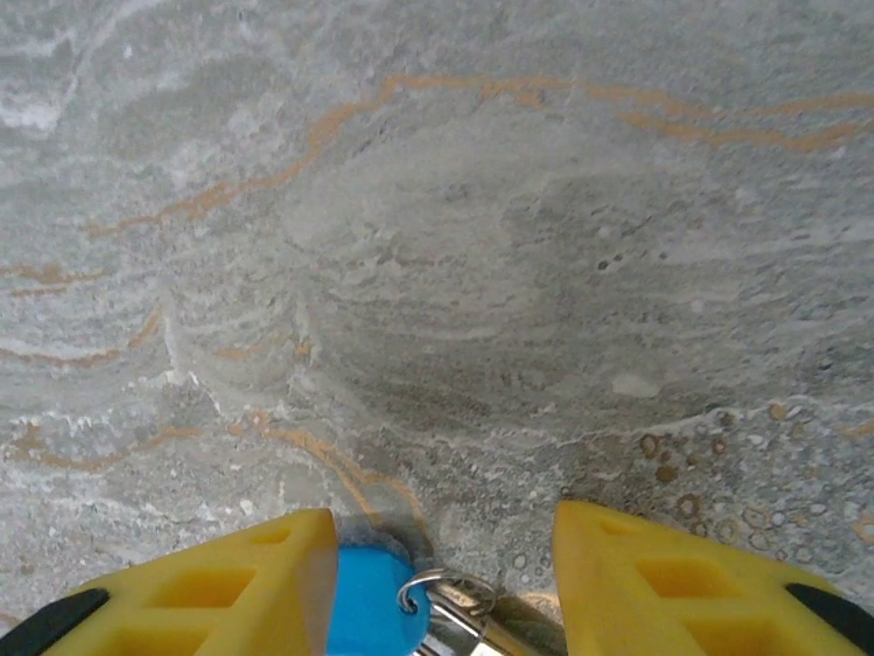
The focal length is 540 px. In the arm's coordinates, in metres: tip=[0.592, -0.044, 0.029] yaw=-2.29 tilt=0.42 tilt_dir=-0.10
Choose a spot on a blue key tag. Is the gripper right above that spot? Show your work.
Blue key tag: at (372, 625)
Going straight down, the gripper lands at: (453, 513)
Offset right in the image ~ -0.014 m
Offset up in the image ~ -0.022 m
Image right, in the arm's axes = (cos(yaw), sin(yaw)) = (cos(-2.29), sin(-2.29)) = (-0.659, -0.752)
Image up, in the arm's axes = (-sin(yaw), cos(yaw)) = (0.752, -0.659)
Move = offset right * image right + offset up * image up = -0.014 * (-0.659, -0.752) + (-0.022) * (0.752, -0.659) = (-0.007, 0.025) m
Target = tip + move = (0.592, -0.044) + (-0.007, 0.025) = (0.585, -0.019) m
Length of the move = sqrt((-0.007)**2 + 0.025**2) = 0.026 m
Lined up (within 0.02 m)? 0.026 >= 0.02, so no
